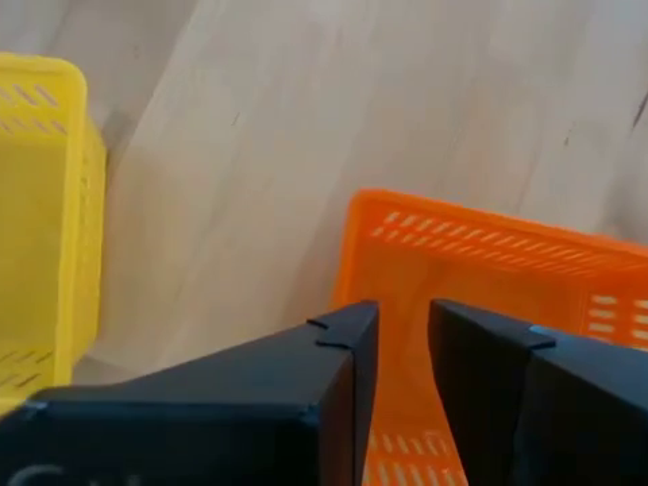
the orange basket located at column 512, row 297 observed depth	8.5 in
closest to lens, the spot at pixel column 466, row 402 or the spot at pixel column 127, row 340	the spot at pixel column 466, row 402
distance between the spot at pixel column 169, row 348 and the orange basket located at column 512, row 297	6.5 in
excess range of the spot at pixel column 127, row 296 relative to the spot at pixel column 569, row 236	1.3 in
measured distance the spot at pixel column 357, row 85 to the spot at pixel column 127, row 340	6.2 in
